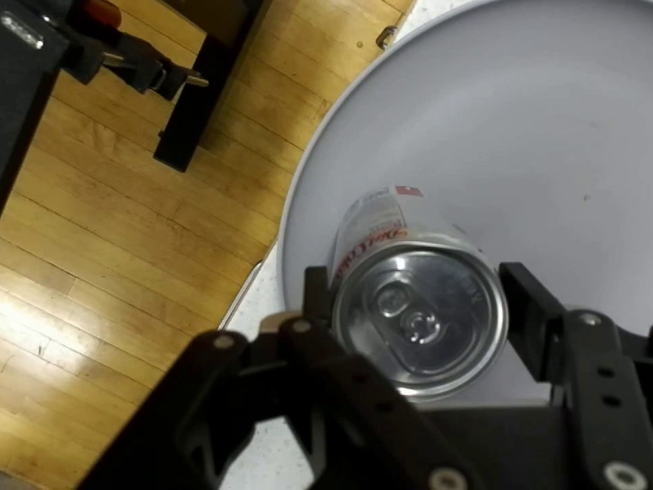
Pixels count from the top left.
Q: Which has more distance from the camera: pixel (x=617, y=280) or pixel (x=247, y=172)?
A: Pixel (x=247, y=172)
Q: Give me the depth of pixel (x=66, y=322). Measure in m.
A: Approximately 1.200 m
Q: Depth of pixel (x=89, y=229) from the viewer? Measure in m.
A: Approximately 1.139 m
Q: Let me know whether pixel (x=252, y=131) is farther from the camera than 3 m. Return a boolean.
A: False
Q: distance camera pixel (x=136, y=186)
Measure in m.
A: Approximately 1.114 m
